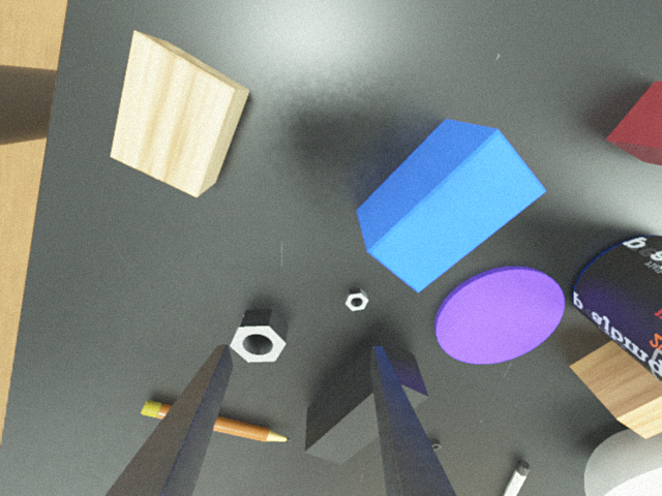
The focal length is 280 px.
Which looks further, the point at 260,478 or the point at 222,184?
the point at 260,478

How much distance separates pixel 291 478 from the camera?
0.31 metres

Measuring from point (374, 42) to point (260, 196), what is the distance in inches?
3.60

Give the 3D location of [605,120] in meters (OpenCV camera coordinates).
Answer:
(0.137, -0.064, 0.141)

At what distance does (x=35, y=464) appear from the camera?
11.28 inches

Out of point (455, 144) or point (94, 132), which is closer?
point (455, 144)

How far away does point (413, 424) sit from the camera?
0.249ft

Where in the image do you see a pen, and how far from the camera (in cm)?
(221,424), 24.6 cm

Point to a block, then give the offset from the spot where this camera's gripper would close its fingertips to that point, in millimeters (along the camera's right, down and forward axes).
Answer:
[445, 200], offset (54, -58, 3)

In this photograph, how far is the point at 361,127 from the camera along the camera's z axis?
0.14 meters

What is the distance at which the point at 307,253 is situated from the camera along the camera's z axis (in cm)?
17.5

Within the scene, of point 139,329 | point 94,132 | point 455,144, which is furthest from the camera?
point 139,329

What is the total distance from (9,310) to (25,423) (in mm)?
1529

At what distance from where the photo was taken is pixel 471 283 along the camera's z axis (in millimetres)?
183

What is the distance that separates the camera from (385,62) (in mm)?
128

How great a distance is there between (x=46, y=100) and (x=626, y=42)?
1.871ft

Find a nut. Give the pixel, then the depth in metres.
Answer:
(356, 303), 0.191 metres

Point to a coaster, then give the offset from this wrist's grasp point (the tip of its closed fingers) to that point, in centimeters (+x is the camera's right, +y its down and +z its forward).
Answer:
(499, 314), offset (12.7, 0.7, 9.1)

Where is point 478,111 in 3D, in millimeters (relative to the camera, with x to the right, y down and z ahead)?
(72, -67, 138)

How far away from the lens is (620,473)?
0.24 meters

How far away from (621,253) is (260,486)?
15.45 inches
